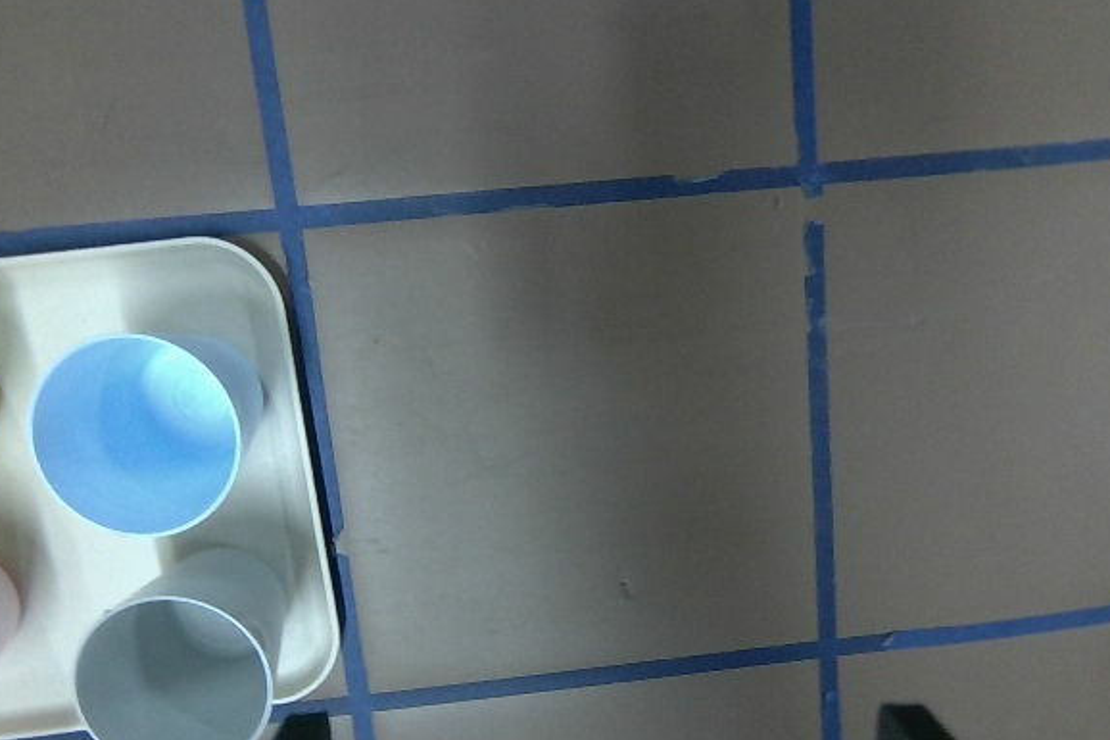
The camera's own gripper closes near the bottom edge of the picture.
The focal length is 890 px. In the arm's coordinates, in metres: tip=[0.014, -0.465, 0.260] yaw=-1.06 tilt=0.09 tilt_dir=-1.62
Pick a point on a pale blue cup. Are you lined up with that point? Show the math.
Pale blue cup: pixel (143, 423)
Where the gripper would land: (517, 441)
Error right in the image: about -0.169 m
Error up in the image: about 0.018 m
Image right, in the arm's axes = (cos(yaw), sin(yaw)) = (cos(-1.06), sin(-1.06)) = (0.489, -0.872)
Image up, in the arm's axes = (-sin(yaw), cos(yaw)) = (0.872, 0.489)
Move = error right * image right + error up * image up = -0.169 * (0.489, -0.872) + 0.018 * (0.872, 0.489) = (-0.067, 0.156) m
Goal = tip + move = (0.014, -0.465) + (-0.067, 0.156) = (-0.053, -0.309) m
Distance to move = sqrt((-0.067)^2 + 0.156^2) = 0.170 m
Lined up (within 0.02 m)? 0.170 >= 0.02, so no
